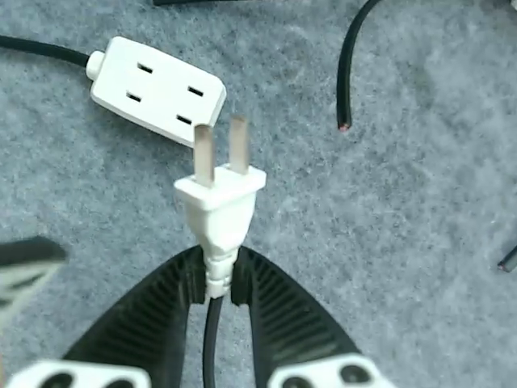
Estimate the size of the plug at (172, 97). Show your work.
True size: about 6.2 cm
Edge pixels: (89, 59), (217, 118)
Size in pixels = sqrt((217 - 89)^2 + (118 - 59)^2) = 141 px
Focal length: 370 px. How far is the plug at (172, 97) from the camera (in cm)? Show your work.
Distance = focal length * true size / size in pixels = 370 * 6.2 / 141 = 16.3 cm
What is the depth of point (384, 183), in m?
0.18
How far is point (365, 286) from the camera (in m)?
0.18
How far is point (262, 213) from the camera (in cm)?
18.2
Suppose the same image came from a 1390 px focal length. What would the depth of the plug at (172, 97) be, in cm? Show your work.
Distance = focal length * true size / size in pixels = 1390 * 6.2 / 141 = 61.1 cm
